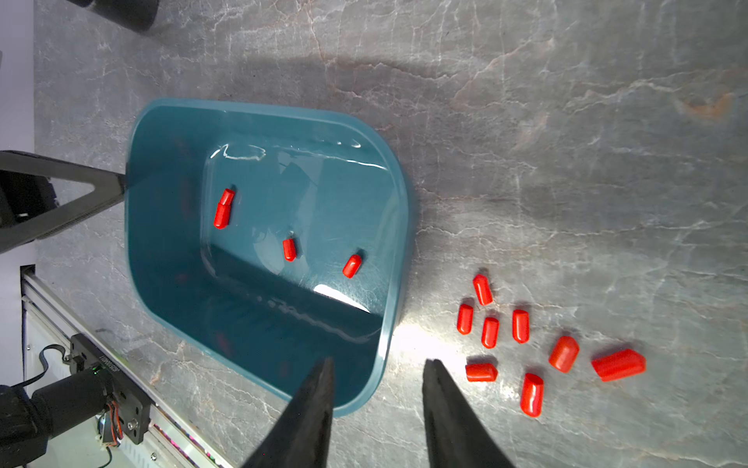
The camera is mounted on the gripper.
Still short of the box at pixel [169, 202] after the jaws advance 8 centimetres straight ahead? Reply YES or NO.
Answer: YES
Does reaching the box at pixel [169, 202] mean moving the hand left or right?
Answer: Easy: left.
